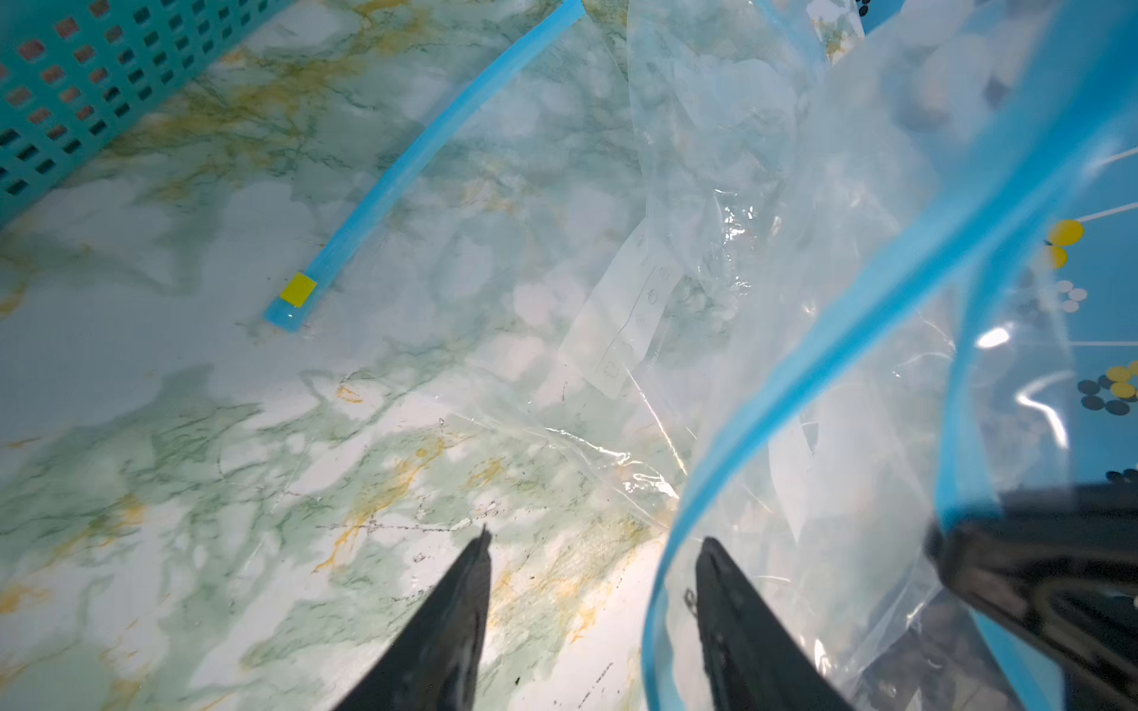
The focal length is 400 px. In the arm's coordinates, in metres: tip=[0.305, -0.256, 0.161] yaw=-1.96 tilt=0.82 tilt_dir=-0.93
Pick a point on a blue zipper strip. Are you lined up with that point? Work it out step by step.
Blue zipper strip: pixel (282, 314)
Spot straight below the gripper: (459, 483)
Offset right in the picture ≈ -0.089 m
Offset up in the picture ≈ 0.079 m
Picture right, in the arm's axes = (cos(yaw), sin(yaw)) = (cos(-1.96), sin(-1.96)) = (-0.379, -0.925)
Picture up, in the arm's axes = (-sin(yaw), cos(yaw)) = (0.925, -0.379)
Move = offset right × picture right + offset up × picture up = -0.089 × (-0.379, -0.925) + 0.079 × (0.925, -0.379) = (0.107, 0.052) m
New position = tip + move = (0.305, -0.256) + (0.107, 0.052) = (0.412, -0.204) m
Distance to move = √(0.107² + 0.052²) = 0.119 m
Lined up (within 0.02 m)? 0.119 ≥ 0.02, so no
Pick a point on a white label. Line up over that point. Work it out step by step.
White label: pixel (610, 334)
Spot straight below the gripper: (459, 483)
Offset right in the picture ≈ 0.097 m
Offset up in the picture ≈ 0.088 m
Picture right, in the arm's axes = (cos(yaw), sin(yaw)) = (cos(-1.96), sin(-1.96)) = (-0.379, -0.925)
Picture up, in the arm's axes = (-sin(yaw), cos(yaw)) = (0.925, -0.379)
Move = offset right × picture right + offset up × picture up = 0.097 × (-0.379, -0.925) + 0.088 × (0.925, -0.379) = (0.045, -0.123) m
New position = tip + move = (0.305, -0.256) + (0.045, -0.123) = (0.350, -0.379) m
Distance to move = √(0.045² + (-0.123)²) = 0.131 m
Lined up before the move (within 0.02 m)? 0.131 ≥ 0.02, so no
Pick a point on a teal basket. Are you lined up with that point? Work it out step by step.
Teal basket: pixel (152, 40)
Spot straight below the gripper: (459, 483)
Offset right in the picture ≈ -0.136 m
Offset up in the picture ≈ 0.168 m
Picture right, in the arm's axes = (cos(yaw), sin(yaw)) = (cos(-1.96), sin(-1.96)) = (-0.379, -0.925)
Picture up, in the arm's axes = (-sin(yaw), cos(yaw)) = (0.925, -0.379)
Move = offset right × picture right + offset up × picture up = -0.136 × (-0.379, -0.925) + 0.168 × (0.925, -0.379) = (0.207, 0.062) m
New position = tip + move = (0.305, -0.256) + (0.207, 0.062) = (0.512, -0.194) m
Distance to move = √(0.207² + 0.062²) = 0.216 m
Lined up (within 0.02 m)? 0.216 ≥ 0.02, so no
